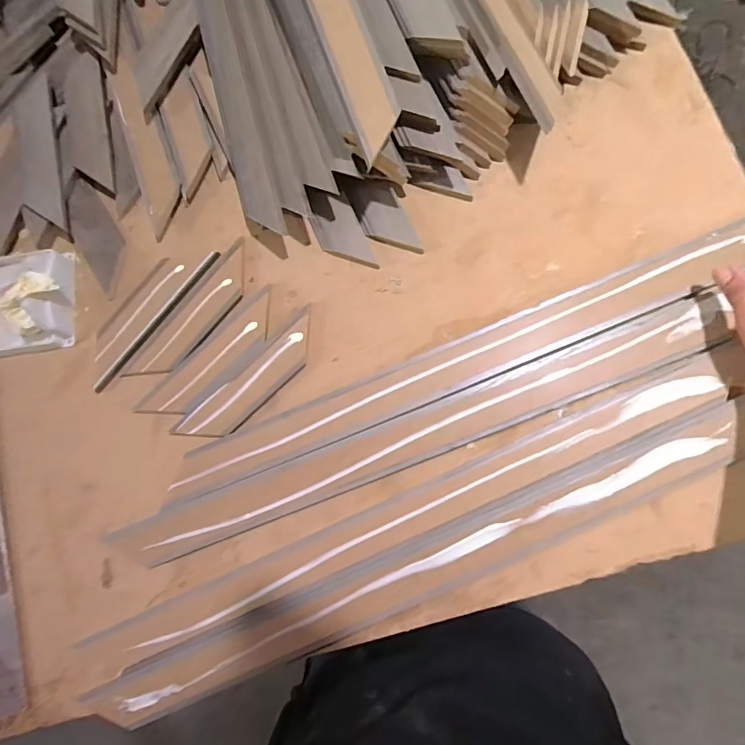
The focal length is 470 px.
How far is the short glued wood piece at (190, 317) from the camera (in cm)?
49.5
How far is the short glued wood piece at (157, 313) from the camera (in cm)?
51.6
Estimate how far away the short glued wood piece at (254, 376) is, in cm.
46.9
